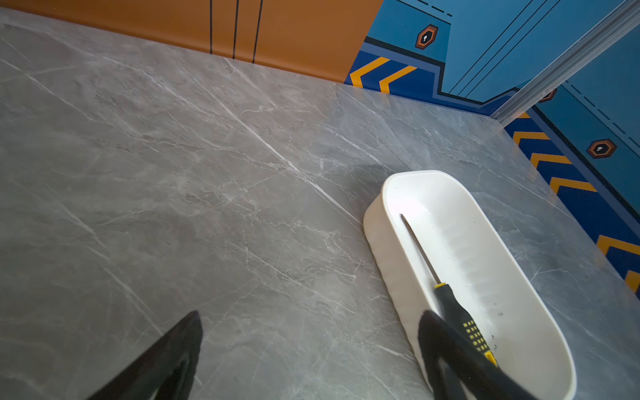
Can you see whether pixel (474, 45) or pixel (503, 353) is farther from the camera? Answer: Pixel (474, 45) is the more distant one.
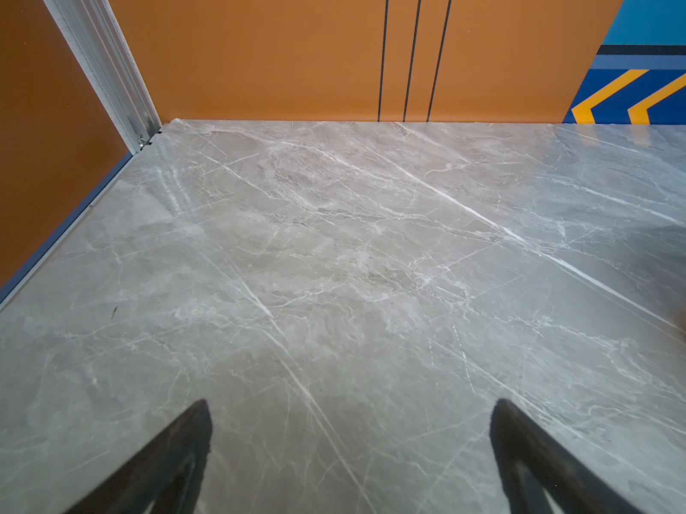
Can you see whether pixel (294, 101) or pixel (678, 441) is farther from the camera? Answer: Pixel (294, 101) is the more distant one.
